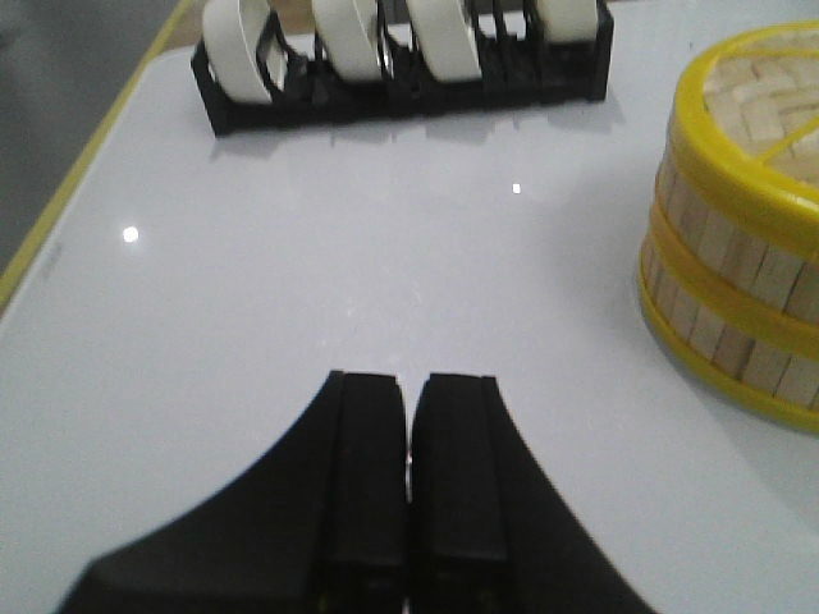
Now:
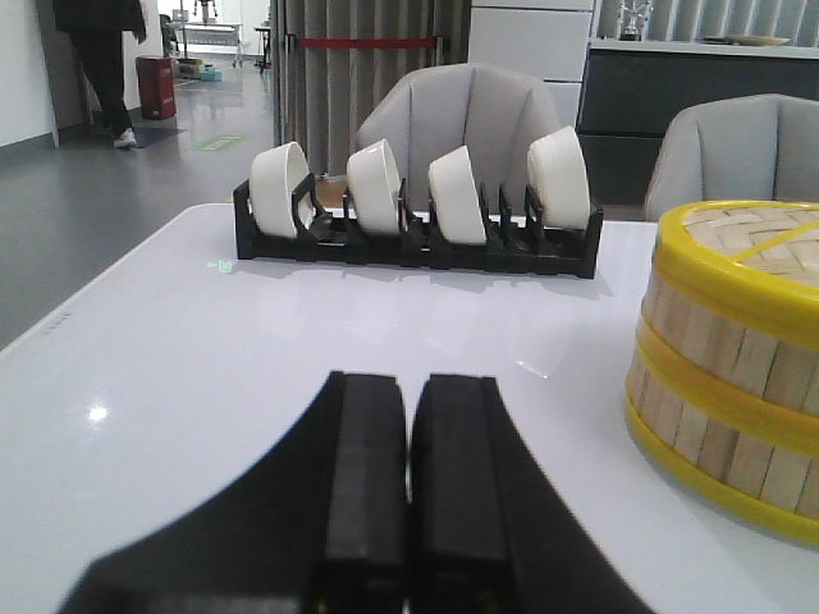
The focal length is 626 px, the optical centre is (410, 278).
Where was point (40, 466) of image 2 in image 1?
[72, 442]
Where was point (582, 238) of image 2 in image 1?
[591, 54]
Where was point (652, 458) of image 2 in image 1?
[665, 347]
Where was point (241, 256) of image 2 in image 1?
[218, 133]
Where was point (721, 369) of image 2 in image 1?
[740, 280]
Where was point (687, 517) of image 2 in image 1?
[699, 415]
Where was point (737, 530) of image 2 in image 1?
[750, 424]
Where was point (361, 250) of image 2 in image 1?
[345, 107]
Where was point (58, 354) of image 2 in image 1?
[58, 301]
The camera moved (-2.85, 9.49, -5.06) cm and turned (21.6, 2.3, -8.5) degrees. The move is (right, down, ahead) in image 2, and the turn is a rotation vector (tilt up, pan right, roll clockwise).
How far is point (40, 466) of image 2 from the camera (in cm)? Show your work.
Same point in image 1: (72, 442)
Lens distortion: small
Without the rotation = (72, 442) rotated by (-21.6, -2.3, 8.5) degrees = (-72, 674)
Parallax in y = 674 - 466 = 208 px
Pixels from centre = 674 - 278 = 396 px
Depth = (focal length * move down - pixels from centre * move ahead) / parallax = (626 * 9.49 - 396 * (-5.06)) / 208 = (5940.74 - (-2003.76)) / 208 = 7944.5 / 208 = 38.2 cm
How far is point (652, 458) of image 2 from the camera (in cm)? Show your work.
Same point in image 1: (665, 347)
Lens distortion: small
Without the rotation = (665, 347) rotated by (-21.6, -2.3, 8.5) degrees = (635, 647)
Parallax in y = 647 - 458 = 189 px
Pixels from centre = 647 - 278 = 369 px
Depth = (focal length * move down - pixels from centre * move ahead) / parallax = (626 * 9.49 - 369 * (-5.06)) / 189 = (5940.74 - (-1867.14)) / 189 = 7807.88 / 189 = 41.3 cm
